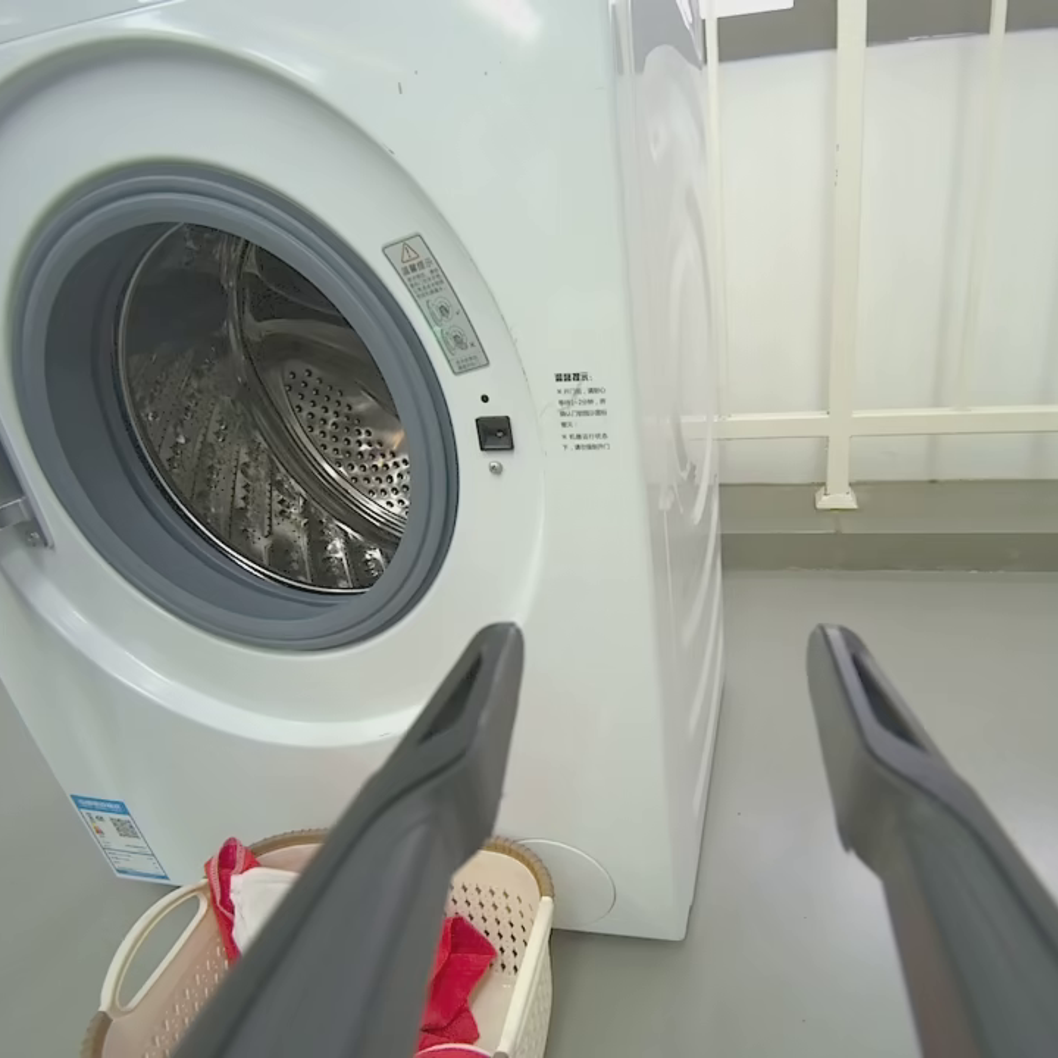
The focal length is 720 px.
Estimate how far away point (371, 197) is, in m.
0.397
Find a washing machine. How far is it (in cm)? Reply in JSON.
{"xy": [207, 406], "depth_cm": 69.5}
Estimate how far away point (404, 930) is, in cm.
6.4
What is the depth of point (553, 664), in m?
0.483
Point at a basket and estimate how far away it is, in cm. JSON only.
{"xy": [501, 883], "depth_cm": 54.8}
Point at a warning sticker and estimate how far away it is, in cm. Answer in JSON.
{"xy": [410, 259], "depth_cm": 40.9}
